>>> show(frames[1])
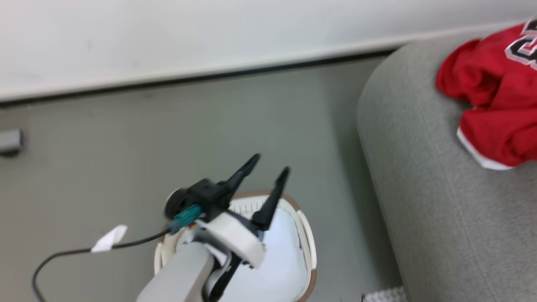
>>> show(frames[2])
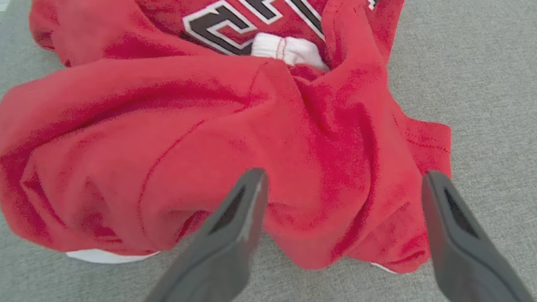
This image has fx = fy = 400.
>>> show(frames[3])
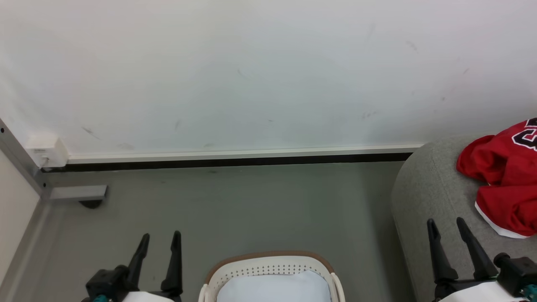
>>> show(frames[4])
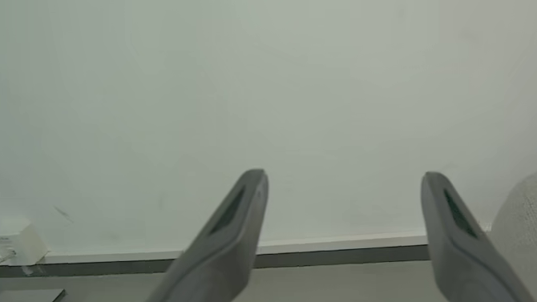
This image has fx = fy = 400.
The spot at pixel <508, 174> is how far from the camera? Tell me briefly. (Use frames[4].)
I'd say 23.1 in.
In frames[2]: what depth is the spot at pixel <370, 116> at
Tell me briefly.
Around 5.5 in.
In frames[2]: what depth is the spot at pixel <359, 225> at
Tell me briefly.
5.7 in.
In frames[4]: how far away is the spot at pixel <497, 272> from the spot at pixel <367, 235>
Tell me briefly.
About 26.9 in, straight-line.
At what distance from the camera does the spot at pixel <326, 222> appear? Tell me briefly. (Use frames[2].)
It's 5.5 in away.
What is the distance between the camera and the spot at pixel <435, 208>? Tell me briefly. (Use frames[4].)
Depth: 3.3 in.
